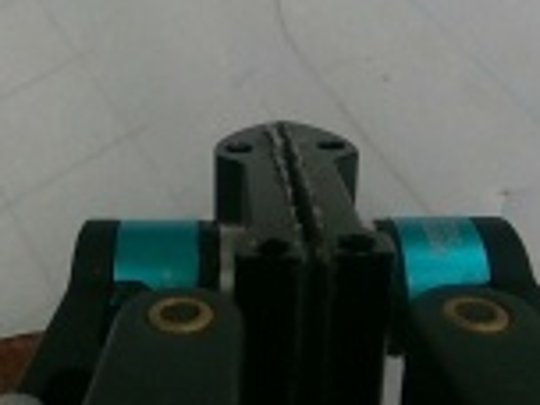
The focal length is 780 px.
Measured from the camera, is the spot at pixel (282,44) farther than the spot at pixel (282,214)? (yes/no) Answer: Yes.
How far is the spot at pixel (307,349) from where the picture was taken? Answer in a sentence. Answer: From where the picture was taken, the spot at pixel (307,349) is about 0.075 m away.
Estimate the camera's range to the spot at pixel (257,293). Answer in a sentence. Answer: From the lens, the spot at pixel (257,293) is about 0.072 m away.
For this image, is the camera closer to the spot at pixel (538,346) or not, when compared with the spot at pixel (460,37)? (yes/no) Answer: Yes.
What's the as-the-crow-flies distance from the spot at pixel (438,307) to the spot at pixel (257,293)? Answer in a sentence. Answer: The spot at pixel (438,307) and the spot at pixel (257,293) sit about 0.016 m from each other.
